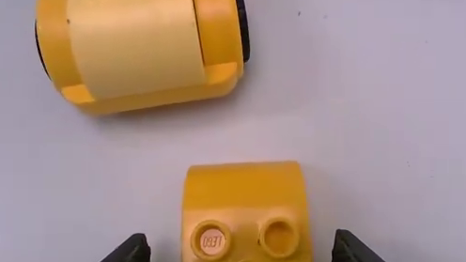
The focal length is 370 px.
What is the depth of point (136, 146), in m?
0.121
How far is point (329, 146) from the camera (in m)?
0.118
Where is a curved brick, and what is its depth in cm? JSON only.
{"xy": [246, 198], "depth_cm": 9.1}
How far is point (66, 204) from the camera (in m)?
0.115
